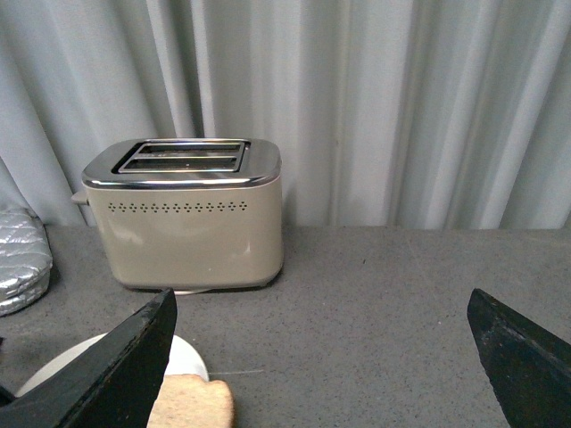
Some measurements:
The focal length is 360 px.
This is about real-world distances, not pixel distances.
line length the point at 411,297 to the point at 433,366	11.5 centimetres
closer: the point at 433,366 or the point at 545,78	The point at 433,366
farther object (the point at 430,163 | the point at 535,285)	The point at 430,163
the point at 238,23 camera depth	54.3 centimetres
